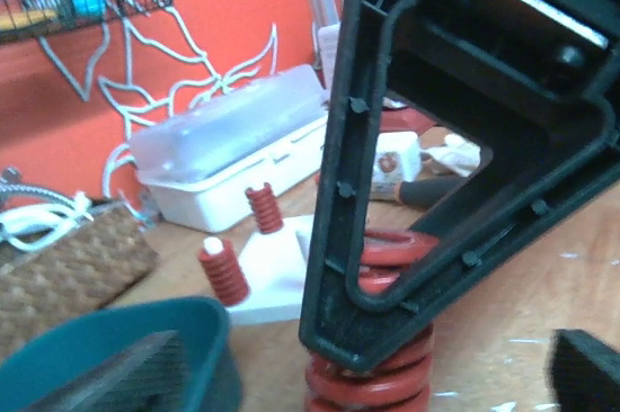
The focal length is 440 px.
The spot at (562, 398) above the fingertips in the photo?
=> no
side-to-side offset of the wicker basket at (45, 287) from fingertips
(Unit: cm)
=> 29cm to the left
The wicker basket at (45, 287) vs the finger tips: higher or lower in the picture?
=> higher
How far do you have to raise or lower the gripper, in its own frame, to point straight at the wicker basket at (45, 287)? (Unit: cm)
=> 17cm down
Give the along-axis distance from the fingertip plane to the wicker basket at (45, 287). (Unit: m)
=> approximately 0.24m
